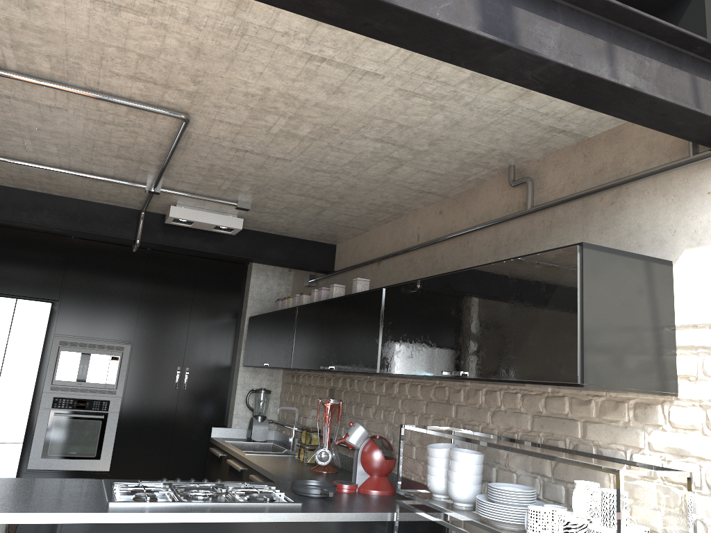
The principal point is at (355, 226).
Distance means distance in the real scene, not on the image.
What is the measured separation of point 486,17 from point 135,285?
439 centimetres

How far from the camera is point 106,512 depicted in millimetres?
2265

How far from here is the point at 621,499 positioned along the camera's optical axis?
1643 mm

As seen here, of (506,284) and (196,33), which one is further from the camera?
(506,284)

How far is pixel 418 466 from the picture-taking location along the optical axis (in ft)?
10.3

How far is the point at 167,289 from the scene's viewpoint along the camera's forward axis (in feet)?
17.3

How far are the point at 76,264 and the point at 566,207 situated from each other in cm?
406

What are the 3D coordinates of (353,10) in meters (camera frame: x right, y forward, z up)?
(-0.01, 1.34, 0.47)

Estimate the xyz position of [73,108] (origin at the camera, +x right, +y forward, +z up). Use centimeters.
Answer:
(-118, 258, 49)

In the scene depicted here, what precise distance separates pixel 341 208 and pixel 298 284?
187 centimetres

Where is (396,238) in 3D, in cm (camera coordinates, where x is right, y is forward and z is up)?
(25, 382, -7)

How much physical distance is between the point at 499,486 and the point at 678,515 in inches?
25.7

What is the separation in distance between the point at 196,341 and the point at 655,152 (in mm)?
4179

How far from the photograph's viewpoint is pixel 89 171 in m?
3.43

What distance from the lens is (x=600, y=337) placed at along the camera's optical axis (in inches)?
70.3

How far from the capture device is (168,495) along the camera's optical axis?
2623 mm

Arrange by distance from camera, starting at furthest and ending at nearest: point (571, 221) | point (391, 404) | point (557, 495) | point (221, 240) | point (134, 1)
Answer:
1. point (221, 240)
2. point (391, 404)
3. point (571, 221)
4. point (557, 495)
5. point (134, 1)

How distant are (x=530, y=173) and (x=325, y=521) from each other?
1729 millimetres

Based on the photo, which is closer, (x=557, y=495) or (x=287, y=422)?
(x=557, y=495)

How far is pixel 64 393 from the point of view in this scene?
4.82m

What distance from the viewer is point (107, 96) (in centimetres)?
238

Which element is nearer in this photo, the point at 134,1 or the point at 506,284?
the point at 134,1

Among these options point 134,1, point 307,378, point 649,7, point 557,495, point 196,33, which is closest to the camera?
point 134,1
